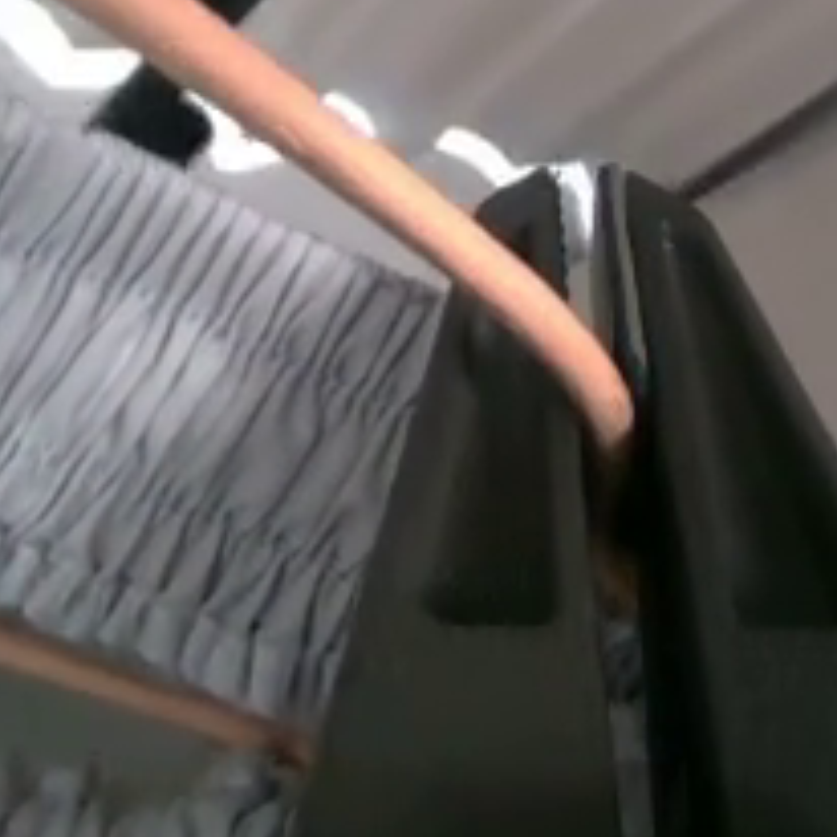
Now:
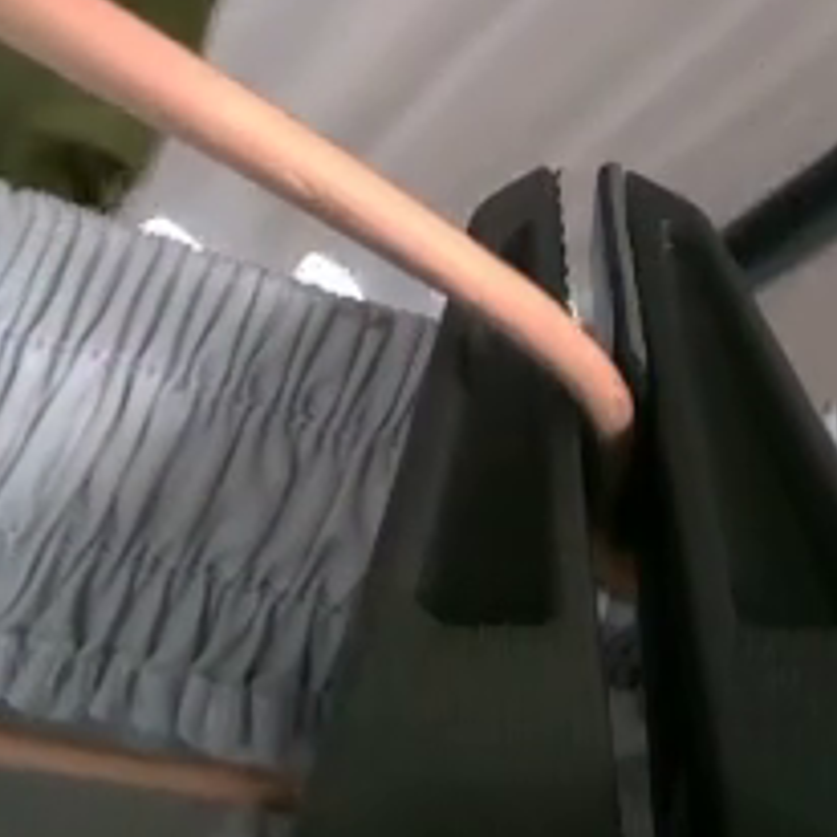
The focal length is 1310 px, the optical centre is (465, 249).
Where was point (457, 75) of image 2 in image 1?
out of view
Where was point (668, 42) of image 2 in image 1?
out of view
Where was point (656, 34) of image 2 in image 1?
out of view
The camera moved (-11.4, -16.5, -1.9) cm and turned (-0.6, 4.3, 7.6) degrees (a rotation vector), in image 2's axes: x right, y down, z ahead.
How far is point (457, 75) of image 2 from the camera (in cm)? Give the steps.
In image 1: out of view, so can't triangulate
Depth: about 125.5 cm
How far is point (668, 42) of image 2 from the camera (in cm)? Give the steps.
In image 1: out of view, so can't triangulate
Depth: about 129.9 cm
